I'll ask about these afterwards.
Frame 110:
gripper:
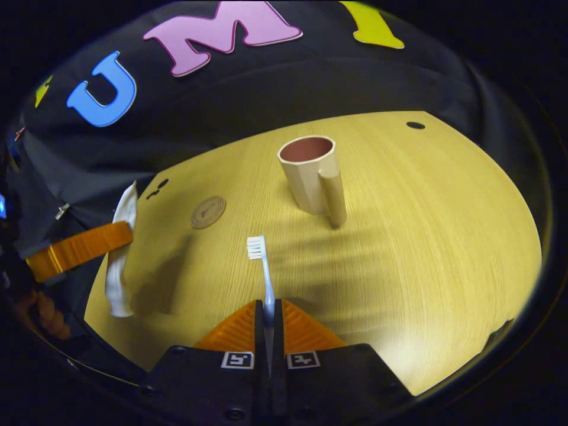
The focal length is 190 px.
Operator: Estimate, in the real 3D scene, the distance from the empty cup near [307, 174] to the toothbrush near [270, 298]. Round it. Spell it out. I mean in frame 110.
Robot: Fifteen centimetres.
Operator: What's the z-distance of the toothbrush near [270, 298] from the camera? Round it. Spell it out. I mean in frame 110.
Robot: Thirteen centimetres.
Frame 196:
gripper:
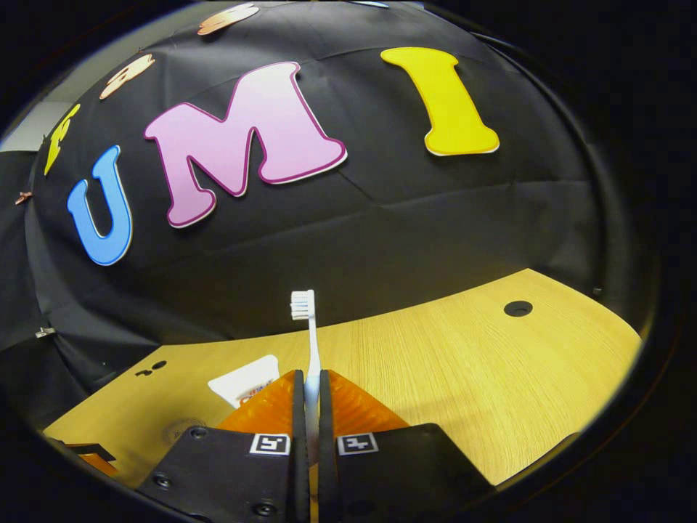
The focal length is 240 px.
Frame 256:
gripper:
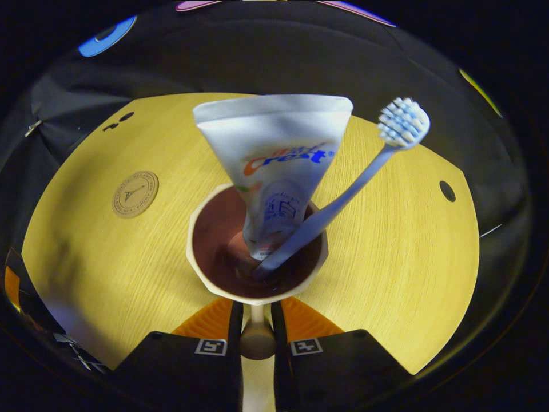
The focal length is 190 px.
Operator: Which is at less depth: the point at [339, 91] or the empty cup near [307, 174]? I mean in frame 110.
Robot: The empty cup near [307, 174].
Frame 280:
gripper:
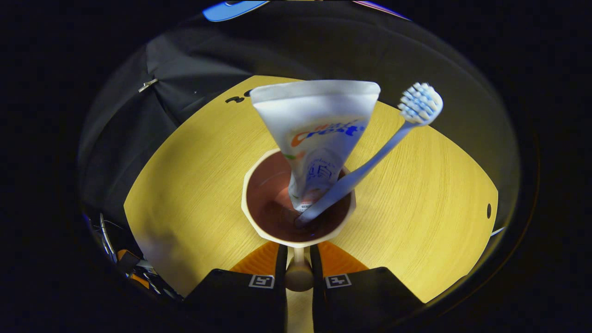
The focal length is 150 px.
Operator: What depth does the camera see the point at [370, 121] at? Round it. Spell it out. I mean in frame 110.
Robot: Forty-two centimetres.
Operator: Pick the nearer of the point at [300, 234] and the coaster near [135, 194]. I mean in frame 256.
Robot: The point at [300, 234].
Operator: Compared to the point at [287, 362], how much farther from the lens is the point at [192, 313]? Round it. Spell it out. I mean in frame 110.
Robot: Fifteen centimetres.
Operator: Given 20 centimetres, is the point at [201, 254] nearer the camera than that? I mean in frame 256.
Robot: Yes.
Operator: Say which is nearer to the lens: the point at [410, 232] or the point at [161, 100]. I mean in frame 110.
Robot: The point at [410, 232].
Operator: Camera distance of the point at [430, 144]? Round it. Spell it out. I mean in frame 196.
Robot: Thirty-three centimetres.
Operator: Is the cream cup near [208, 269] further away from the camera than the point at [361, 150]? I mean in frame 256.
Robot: No.
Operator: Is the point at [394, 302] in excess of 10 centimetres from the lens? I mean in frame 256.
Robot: Yes.
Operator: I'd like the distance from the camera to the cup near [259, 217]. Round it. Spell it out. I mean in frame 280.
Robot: Ten centimetres.
